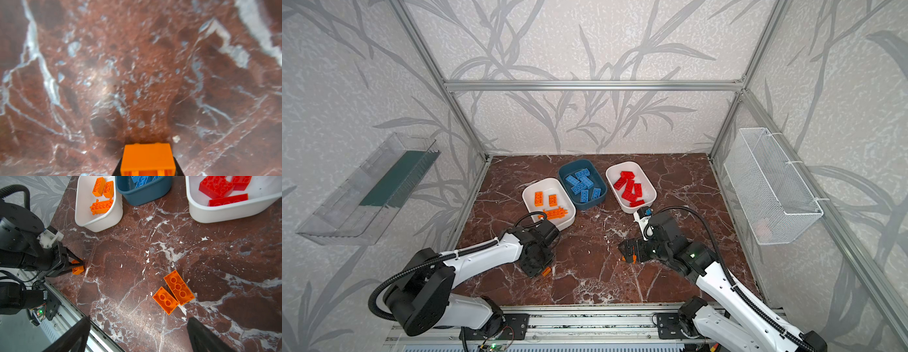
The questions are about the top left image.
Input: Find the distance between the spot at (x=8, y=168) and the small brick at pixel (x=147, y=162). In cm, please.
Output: approx 11.6 centimetres
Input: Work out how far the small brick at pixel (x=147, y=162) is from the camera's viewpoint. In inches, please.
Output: It's about 2.8 inches away.
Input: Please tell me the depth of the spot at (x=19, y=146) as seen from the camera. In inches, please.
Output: Maybe 3.7 inches.
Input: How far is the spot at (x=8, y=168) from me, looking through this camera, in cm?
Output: 10.1 centimetres from the camera.
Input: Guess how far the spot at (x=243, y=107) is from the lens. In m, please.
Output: Maybe 0.079 metres.
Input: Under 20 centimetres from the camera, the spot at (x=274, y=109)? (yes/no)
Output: Yes
